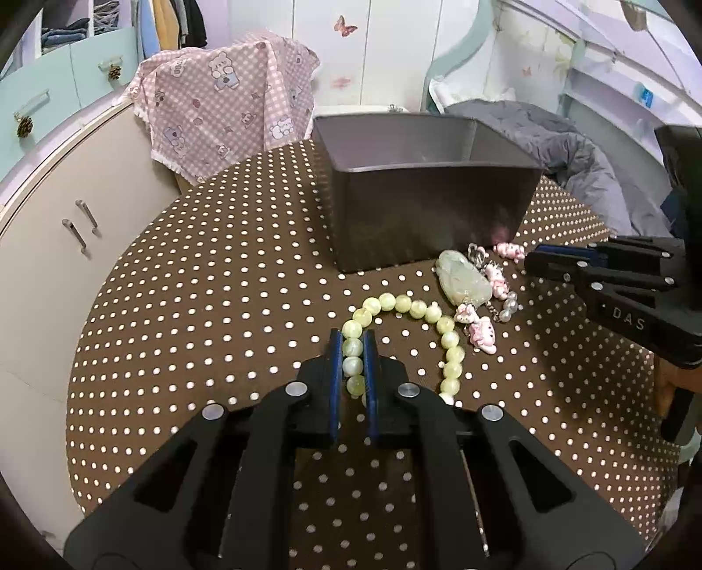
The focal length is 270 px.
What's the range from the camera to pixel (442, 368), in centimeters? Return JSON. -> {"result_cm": 12.9}
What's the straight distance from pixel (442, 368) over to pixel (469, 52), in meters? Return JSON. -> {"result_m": 1.770}
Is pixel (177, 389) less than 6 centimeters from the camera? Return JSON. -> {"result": false}
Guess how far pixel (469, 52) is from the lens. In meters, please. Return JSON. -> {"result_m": 1.093}
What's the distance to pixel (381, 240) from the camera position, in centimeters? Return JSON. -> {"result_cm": 15.1}
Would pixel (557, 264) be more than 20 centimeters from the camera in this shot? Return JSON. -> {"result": false}
